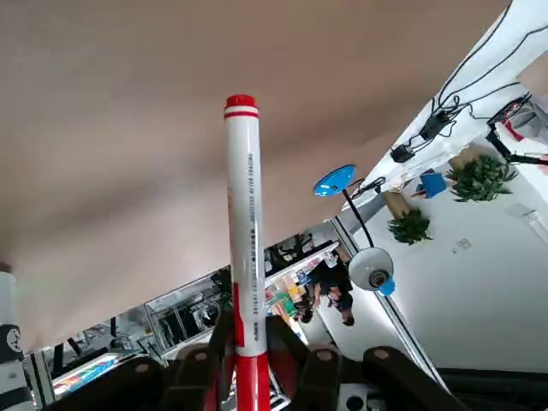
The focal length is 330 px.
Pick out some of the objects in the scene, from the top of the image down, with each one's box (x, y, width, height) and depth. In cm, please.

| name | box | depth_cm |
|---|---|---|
| black power adapter | [420, 110, 31, 31] | 96.3 |
| black power adapter | [390, 145, 24, 19] | 105.0 |
| blue desk lamp | [313, 164, 83, 132] | 81.3 |

